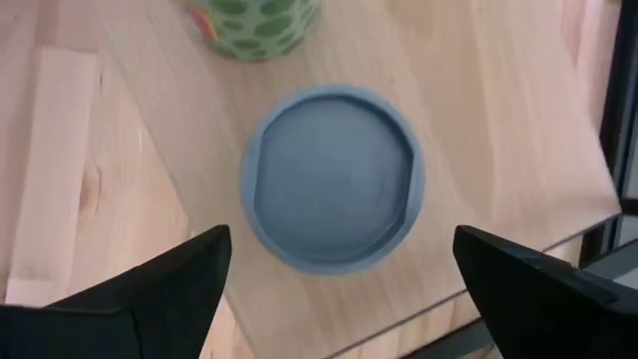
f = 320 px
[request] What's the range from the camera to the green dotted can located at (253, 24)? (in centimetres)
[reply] 10.3 cm.
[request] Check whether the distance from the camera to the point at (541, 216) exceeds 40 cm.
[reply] No.
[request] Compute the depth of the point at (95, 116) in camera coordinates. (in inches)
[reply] 10.3 in.
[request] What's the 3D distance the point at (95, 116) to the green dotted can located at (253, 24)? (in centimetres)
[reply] 22.8 cm.
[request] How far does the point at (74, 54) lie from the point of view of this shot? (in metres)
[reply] 0.259 m.
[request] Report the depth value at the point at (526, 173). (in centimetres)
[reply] 16.5 cm.
